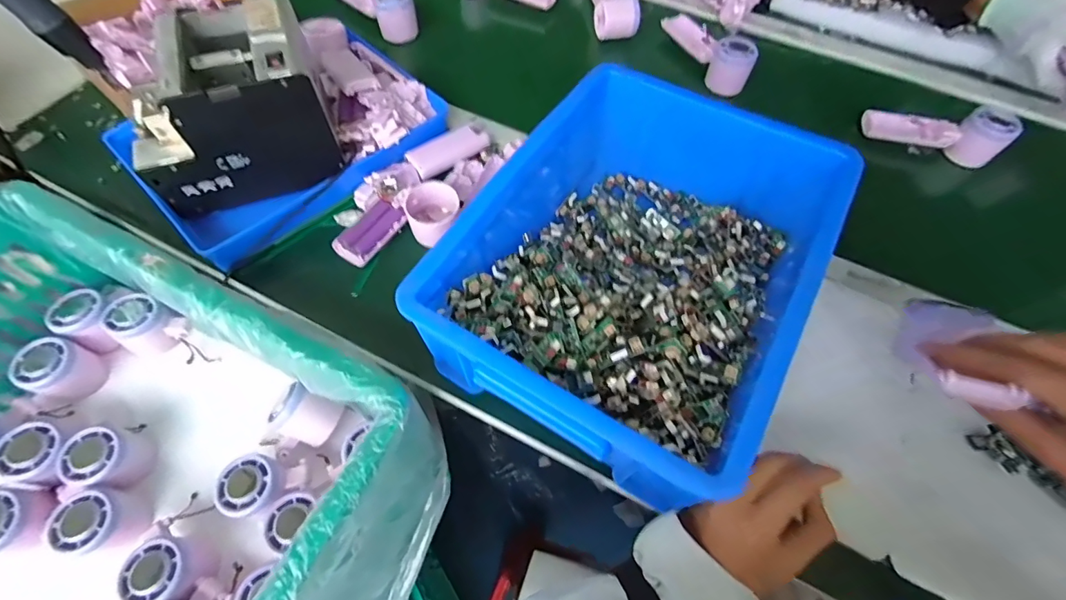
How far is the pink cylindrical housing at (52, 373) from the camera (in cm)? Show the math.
Edge pixels: (14, 356), (105, 381)
Real size ≈ 10.3 cm
Size in pixels = √((105 − 14)² + (381 − 356)²) = 94 px
Focal length ≈ 460 px
Depth = focal length × real size / size in pixels = 460 × 10.3 / 94 = 50.4 cm
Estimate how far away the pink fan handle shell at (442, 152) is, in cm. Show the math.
Edge pixels: (413, 167), (486, 131)
Real size ≈ 9.9 cm
Size in pixels = √((486 − 413)² + (167 − 131)²) = 81 px
Depth = focal length × real size / size in pixels = 460 × 9.9 / 81 = 56.2 cm
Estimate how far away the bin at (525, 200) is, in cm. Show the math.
Edge pixels: (781, 122), (641, 501)
Real size ≈ 36.5 cm
Size in pixels = √((781 − 641)² + (501 − 122)²) = 404 px
Depth = focal length × real size / size in pixels = 460 × 36.5 / 404 = 41.6 cm
